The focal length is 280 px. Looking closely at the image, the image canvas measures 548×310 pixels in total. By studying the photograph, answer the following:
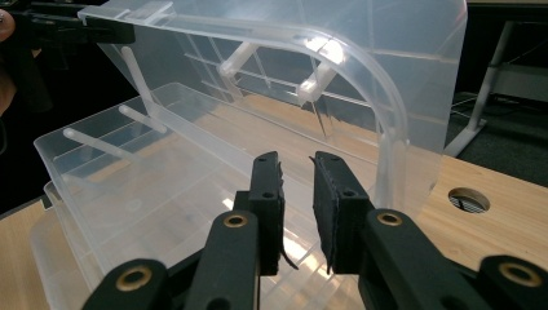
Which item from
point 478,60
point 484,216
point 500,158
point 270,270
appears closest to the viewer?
point 270,270

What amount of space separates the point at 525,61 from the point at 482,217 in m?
1.616

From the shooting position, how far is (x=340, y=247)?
0.258 ft

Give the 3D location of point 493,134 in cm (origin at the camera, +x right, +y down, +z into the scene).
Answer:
(120.3, -10.9, 152.7)

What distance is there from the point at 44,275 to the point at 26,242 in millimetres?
243

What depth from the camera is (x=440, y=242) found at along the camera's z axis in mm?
343

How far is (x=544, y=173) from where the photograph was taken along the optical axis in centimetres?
126.2

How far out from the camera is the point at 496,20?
0.839 metres

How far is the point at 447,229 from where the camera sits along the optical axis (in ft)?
1.168

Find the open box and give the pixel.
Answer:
[129,193]

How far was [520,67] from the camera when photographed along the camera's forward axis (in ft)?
4.267

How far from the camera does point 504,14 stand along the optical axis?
2.690 ft

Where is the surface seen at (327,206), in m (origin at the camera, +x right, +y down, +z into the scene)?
(0.016, 0.015, 0.083)

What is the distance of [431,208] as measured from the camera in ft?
1.262

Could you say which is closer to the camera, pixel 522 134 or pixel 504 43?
pixel 504 43

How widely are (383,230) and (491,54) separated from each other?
2.111 meters

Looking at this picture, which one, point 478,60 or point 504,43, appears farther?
point 478,60

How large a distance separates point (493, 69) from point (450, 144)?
0.397 meters
